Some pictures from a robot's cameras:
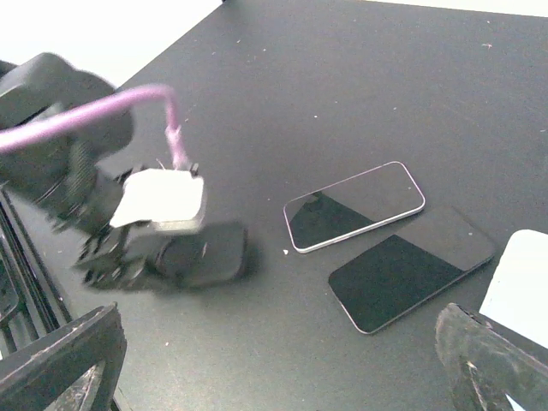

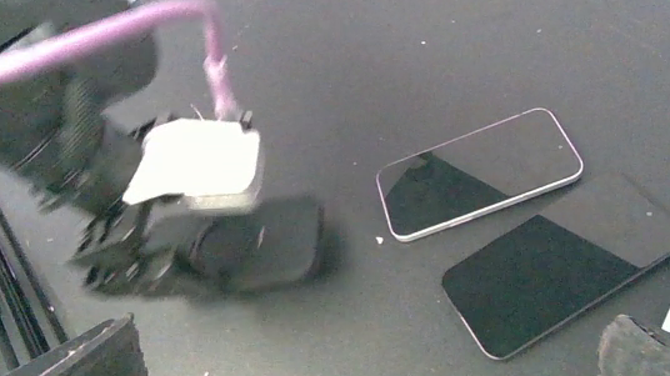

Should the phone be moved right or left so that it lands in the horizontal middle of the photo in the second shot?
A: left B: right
A: left
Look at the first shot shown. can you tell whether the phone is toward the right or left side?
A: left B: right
B: right
